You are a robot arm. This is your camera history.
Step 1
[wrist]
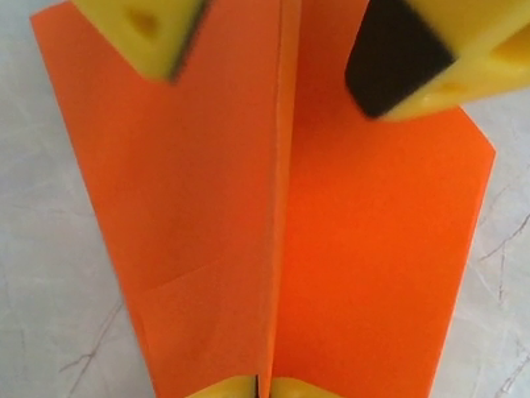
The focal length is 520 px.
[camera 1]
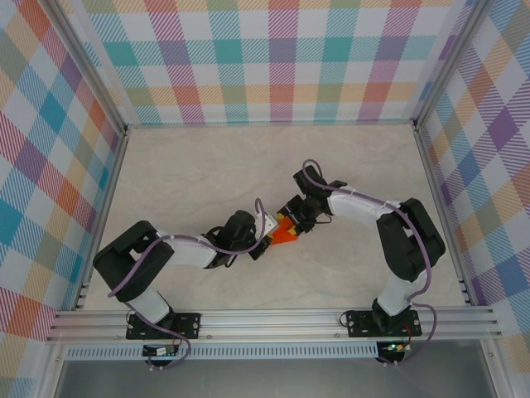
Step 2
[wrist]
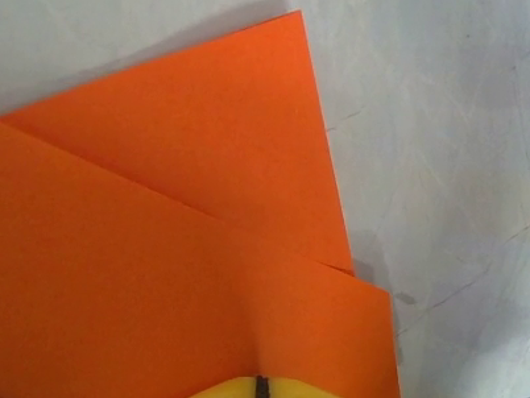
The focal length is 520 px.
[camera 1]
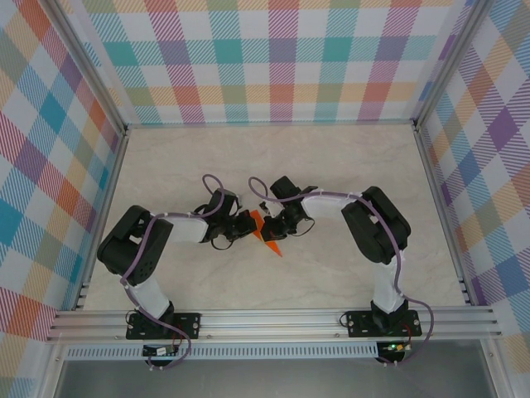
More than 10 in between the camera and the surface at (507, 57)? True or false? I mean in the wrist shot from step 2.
False

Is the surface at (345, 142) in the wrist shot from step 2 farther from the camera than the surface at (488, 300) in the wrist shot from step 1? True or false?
False

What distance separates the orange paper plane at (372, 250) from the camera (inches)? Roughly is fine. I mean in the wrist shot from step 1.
Approx. 5 in

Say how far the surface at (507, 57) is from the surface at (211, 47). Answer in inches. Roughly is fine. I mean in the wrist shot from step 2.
Approx. 4 in

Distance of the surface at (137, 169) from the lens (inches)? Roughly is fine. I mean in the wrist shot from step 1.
Approx. 5 in

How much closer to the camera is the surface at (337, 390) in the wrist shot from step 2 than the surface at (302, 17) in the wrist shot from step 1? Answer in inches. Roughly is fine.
2 in

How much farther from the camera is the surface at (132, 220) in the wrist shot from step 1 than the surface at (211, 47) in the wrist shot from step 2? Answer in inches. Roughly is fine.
2 in

